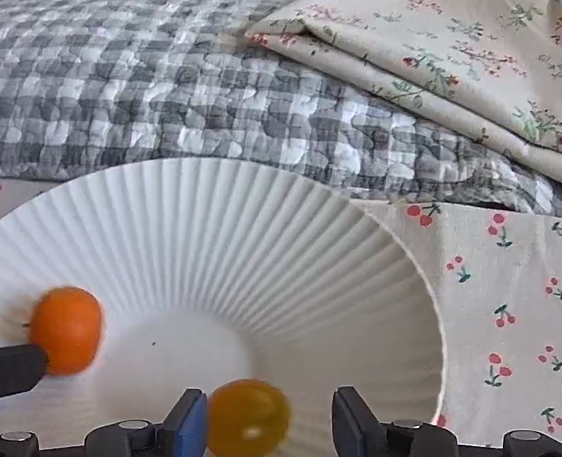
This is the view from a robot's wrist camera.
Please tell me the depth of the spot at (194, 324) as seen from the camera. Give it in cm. 23.9 cm
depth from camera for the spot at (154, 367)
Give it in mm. 223 mm
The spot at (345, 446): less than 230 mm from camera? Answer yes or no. yes
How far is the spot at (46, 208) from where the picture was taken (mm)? 251 mm
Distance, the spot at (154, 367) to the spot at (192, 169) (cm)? 10.4 cm
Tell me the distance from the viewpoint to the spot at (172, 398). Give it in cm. 21.1 cm
